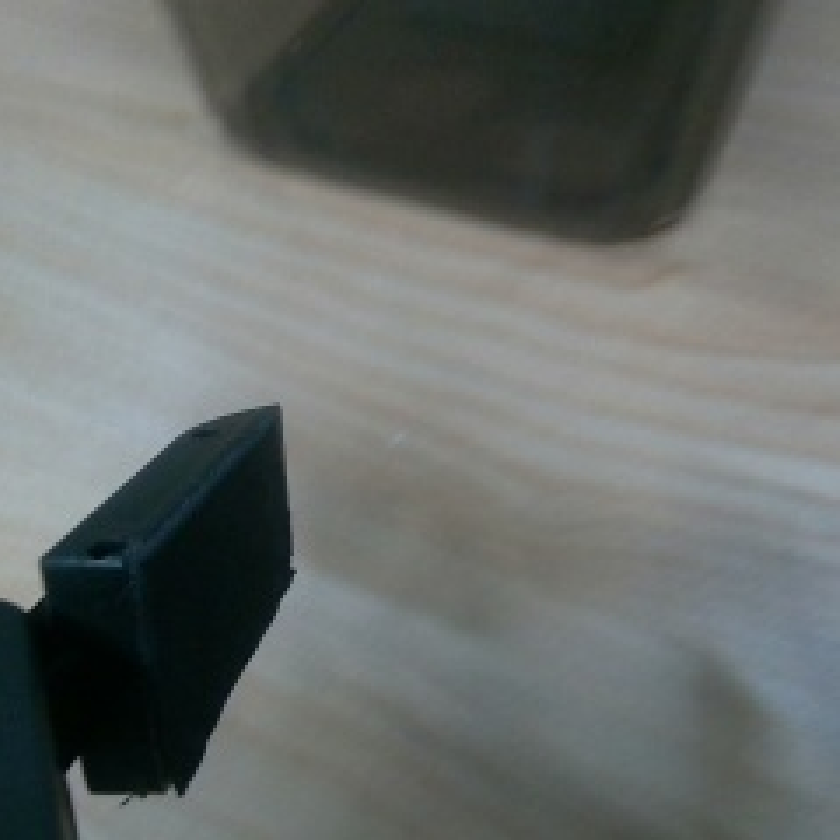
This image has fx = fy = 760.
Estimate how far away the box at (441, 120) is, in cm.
20.0
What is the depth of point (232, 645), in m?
0.08
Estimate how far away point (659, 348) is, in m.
0.16
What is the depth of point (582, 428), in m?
0.14
